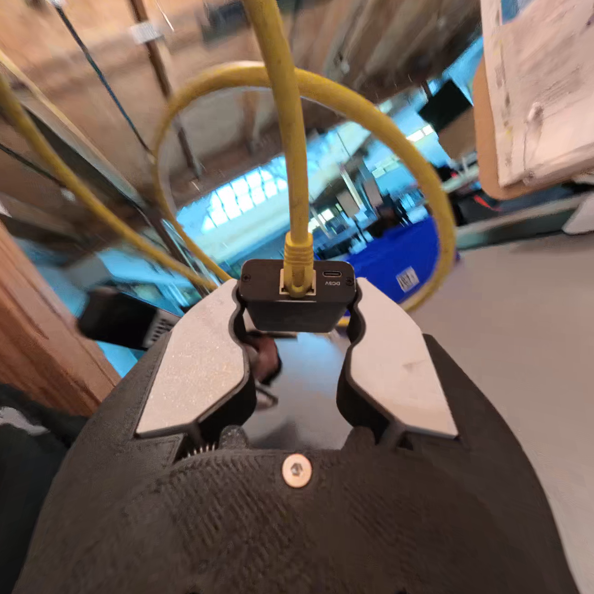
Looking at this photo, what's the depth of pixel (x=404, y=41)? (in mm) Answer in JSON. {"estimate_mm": 4922}
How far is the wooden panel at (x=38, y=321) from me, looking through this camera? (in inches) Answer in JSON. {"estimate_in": 25.5}
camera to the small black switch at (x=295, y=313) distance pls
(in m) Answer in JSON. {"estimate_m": 0.122}
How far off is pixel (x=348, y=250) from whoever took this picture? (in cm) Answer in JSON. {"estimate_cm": 446.8}
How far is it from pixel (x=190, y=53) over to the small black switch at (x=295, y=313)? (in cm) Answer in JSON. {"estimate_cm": 413.0}
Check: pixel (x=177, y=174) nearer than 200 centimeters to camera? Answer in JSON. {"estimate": false}
